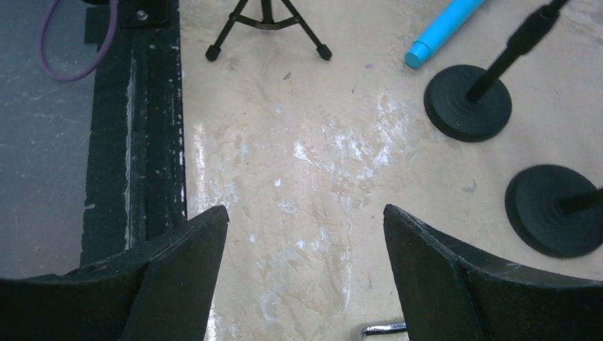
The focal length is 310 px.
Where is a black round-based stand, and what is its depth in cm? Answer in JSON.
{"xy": [553, 200], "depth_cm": 34.8}
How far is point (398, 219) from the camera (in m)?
0.123
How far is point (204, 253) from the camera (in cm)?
11.9
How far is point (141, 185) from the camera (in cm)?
36.0
